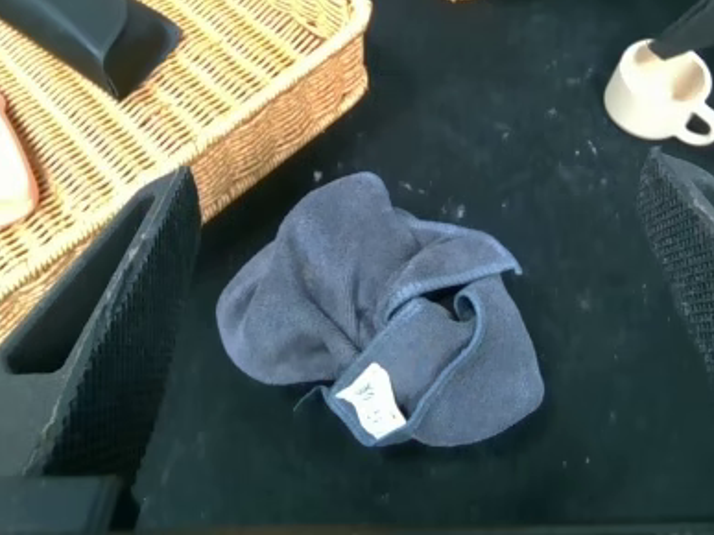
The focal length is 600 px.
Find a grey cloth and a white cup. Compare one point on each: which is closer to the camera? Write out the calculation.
Grey cloth: pixel (371, 288), depth: about 27.6 cm
White cup: pixel (659, 89), depth: about 36.7 cm
Depths: 27.6 < 36.7
Answer: grey cloth
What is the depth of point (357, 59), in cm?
37.5
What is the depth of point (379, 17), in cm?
44.3
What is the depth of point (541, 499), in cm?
28.5
